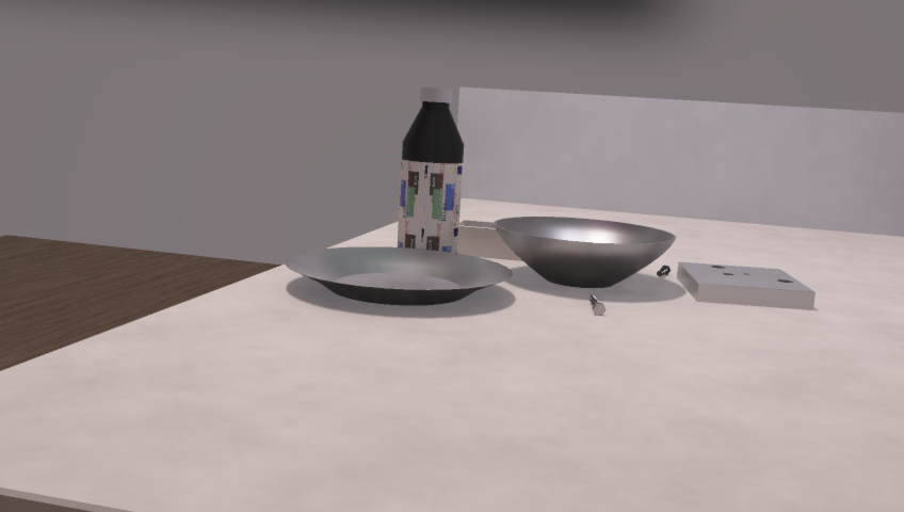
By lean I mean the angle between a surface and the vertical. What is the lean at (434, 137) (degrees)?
26 degrees
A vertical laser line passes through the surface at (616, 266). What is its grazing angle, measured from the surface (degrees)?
47 degrees
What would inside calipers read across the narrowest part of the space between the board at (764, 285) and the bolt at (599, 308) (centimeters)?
10 cm
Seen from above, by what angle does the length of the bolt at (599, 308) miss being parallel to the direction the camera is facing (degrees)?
0 degrees
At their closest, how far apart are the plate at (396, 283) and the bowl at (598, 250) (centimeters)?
2 cm
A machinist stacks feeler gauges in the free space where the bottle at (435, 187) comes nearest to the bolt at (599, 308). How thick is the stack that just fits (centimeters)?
17 cm
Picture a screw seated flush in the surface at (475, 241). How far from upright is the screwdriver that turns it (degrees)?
90 degrees
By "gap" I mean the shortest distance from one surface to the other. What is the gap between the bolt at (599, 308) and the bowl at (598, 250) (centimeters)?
4 cm
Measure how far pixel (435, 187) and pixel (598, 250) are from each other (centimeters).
17 cm
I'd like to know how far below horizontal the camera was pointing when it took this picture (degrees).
10 degrees
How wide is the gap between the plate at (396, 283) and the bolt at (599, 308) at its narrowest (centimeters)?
7 cm
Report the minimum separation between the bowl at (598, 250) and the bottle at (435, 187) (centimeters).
4 cm
